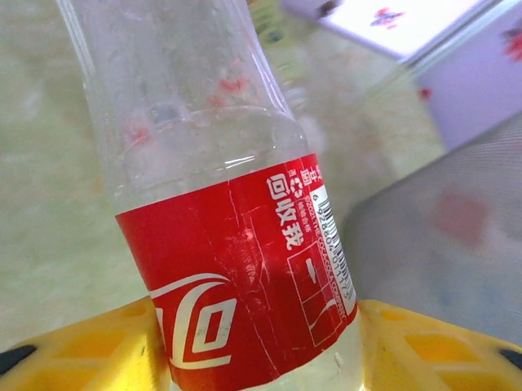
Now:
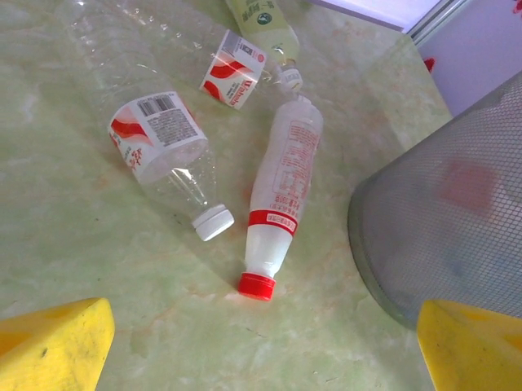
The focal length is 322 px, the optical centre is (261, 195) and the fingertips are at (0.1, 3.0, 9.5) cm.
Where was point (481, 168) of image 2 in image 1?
[475, 201]
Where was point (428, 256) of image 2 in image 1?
[416, 284]
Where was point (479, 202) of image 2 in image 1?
[471, 233]
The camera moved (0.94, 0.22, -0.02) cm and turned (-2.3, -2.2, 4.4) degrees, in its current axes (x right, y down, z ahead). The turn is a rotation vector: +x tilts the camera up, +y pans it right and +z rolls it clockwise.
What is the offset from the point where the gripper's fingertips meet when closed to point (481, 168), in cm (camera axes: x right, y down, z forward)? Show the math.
Same point in image 1: (475, 201)
Lens distortion: small
Corrected for the turn = (475, 201) rotated by (2.3, 2.2, -4.4) degrees = (493, 171)
Shift in x = 493 - 481 = 12 px
Pixels from centre = 493 - 261 = 232 px
Depth = (focal length · move right - pixels from centre · move ahead) / shift = (322 · 0.94 - 232 · (-0.02)) / 12 = (302.68 - (-4.64)) / 12 = 307.32 / 12 = 25.6 cm
Right of the camera ≈ 17.8 cm
Down from the camera ≈ -2.2 cm
From the fingertips = (right, down, depth) - fingertips = (17.8, -2.2, 25.6) - (0.1, 3.0, 9.5) = (17.7, -5.2, 16.1) cm
Between the fingers? no
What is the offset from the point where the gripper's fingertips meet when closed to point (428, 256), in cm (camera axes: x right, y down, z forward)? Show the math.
Same point in image 1: (416, 284)
Lens distortion: small
Corrected for the turn = (416, 284) rotated by (2.3, 2.2, -4.4) degrees = (436, 259)
Shift in x = 436 - 428 = 8 px, too small to triangulate
Depth ≈ 29.8 cm
Right of the camera ≈ 15.7 cm
Down from the camera ≈ 5.7 cm
From the fingertips = (right, down, depth) - fingertips = (15.7, 5.7, 29.8) - (0.1, 3.0, 9.5) = (15.6, 2.7, 20.3) cm
Between the fingers? no
